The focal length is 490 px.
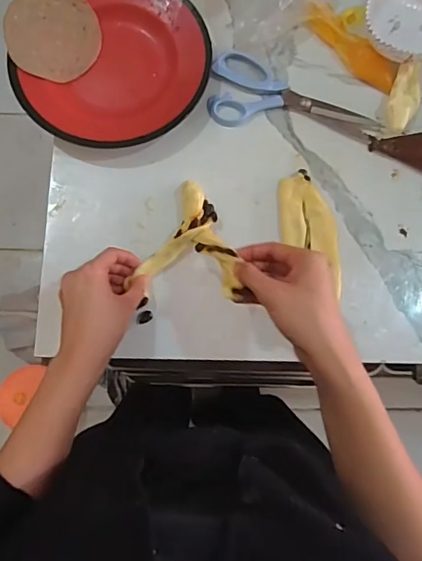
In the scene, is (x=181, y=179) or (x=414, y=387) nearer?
(x=181, y=179)

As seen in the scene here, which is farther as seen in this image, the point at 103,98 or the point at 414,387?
the point at 414,387

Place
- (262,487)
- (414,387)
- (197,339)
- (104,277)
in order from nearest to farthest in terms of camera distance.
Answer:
(262,487)
(104,277)
(197,339)
(414,387)

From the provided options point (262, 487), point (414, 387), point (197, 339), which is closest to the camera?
point (262, 487)

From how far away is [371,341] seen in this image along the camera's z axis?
508mm

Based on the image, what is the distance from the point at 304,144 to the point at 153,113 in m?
0.170

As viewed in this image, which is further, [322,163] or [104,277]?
[322,163]

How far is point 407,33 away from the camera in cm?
52.9

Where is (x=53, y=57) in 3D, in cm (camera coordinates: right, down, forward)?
(-17.5, -24.9, 51.8)

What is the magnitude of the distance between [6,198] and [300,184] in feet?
3.562

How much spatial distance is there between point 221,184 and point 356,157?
0.499 feet

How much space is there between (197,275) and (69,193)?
0.164m

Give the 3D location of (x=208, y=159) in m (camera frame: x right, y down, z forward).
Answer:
(-0.003, -0.135, 0.528)

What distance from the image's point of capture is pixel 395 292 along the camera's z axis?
0.514 meters

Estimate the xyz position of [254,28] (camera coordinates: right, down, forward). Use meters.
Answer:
(0.048, -0.278, 0.514)

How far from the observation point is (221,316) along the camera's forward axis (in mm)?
506

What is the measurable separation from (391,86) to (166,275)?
0.329 metres

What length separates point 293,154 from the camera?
0.521 meters

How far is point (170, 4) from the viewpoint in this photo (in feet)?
1.686

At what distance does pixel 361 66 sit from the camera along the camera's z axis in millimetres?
534

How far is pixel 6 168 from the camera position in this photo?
4.376 feet

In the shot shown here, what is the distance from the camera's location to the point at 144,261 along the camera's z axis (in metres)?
0.493

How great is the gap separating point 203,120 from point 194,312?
0.699 feet
